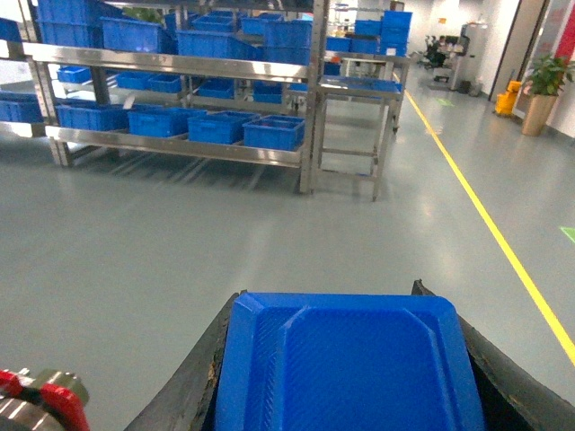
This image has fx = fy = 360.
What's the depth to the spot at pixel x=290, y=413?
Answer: Close to 6.2 cm.
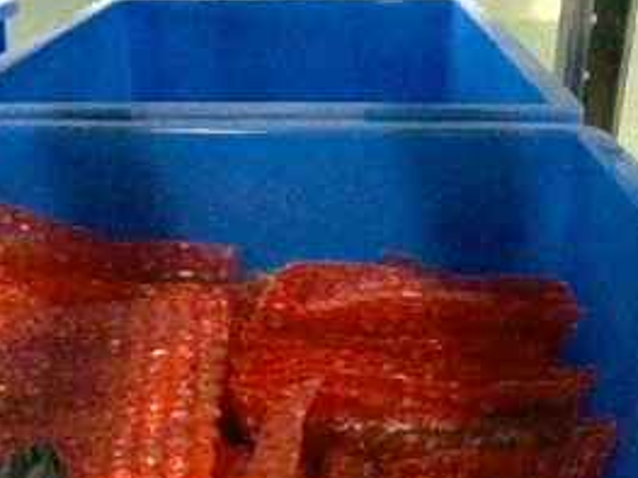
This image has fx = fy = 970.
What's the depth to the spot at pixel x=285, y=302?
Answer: Close to 39.5 cm.
